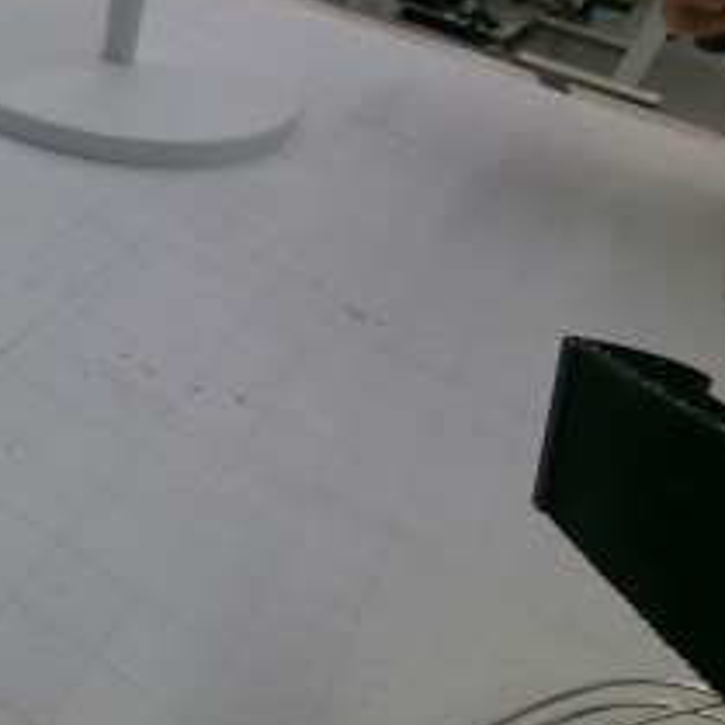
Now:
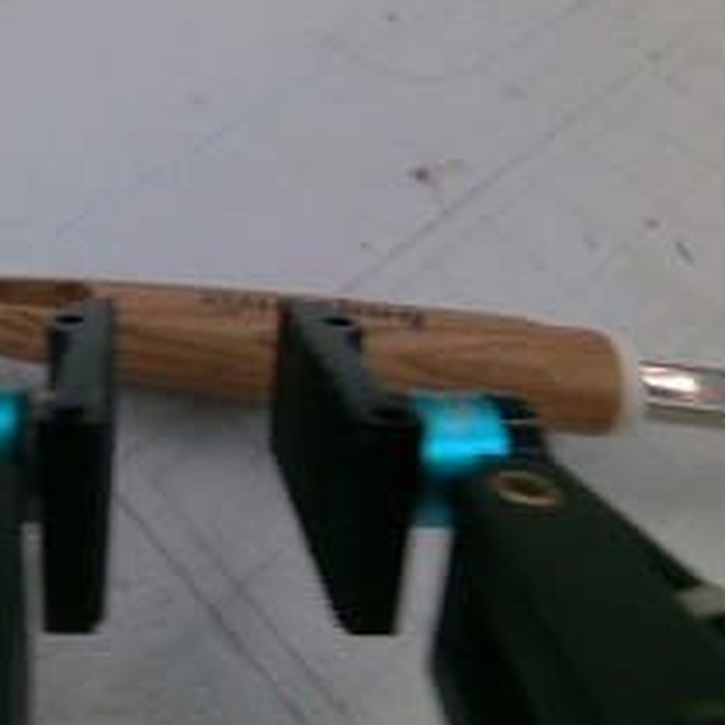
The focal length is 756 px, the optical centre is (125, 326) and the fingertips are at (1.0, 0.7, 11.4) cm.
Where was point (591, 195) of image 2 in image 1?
[85, 342]
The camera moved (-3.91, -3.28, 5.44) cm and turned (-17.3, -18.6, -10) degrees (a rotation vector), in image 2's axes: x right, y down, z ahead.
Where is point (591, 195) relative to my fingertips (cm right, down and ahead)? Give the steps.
In image 1: (85, 342)
Lens distortion: small
Corrected for the turn = (85, 342) rotated by (17.3, 18.6, 10) degrees = (359, 118)
Disparity in x = 359 - 591 = -232 px
Pixels from centre = 359 - 125 = 234 px
Depth = (focal length * move right - pixels from centre * move ahead) / disparity = (756 * (-3.91) - 234 * 5.44) / (-232) = (-2955.96 - 1272.96) / (-232) = -4228.92 / (-232) = 18.2 cm
Right of the camera = (x - centre x) * depth / focal length = (591 - 125) * 18.2 / 756 = 11.2 cm
Down from the camera = (y - centre y) * depth / focal length = (195 - 326) * 18.2 / 756 = -3.2 cm
Offset = (right, down, depth) - fingertips = (11.2, -3.2, 18.2) - (1.0, 0.7, 11.4) = (10.2, -3.9, 6.8) cm
Is that point where the fingertips would close? no
